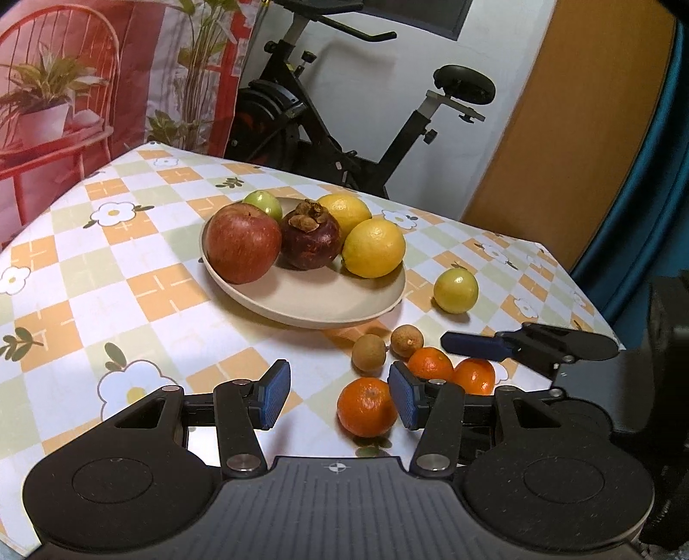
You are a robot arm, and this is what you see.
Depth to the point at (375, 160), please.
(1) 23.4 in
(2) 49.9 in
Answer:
(2)
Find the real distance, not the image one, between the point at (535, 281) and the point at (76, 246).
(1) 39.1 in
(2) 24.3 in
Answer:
(2)
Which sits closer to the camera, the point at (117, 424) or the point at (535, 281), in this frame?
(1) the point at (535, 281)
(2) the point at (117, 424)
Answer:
(2)
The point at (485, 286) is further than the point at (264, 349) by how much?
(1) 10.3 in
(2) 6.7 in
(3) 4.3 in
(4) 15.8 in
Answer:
(2)
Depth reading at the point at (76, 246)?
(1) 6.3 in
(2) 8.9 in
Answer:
(2)
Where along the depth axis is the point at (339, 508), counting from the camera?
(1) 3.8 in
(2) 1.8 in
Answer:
(2)
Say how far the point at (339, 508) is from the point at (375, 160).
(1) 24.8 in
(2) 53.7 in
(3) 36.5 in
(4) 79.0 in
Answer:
(2)
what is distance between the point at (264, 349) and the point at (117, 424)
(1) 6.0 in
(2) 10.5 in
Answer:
(1)
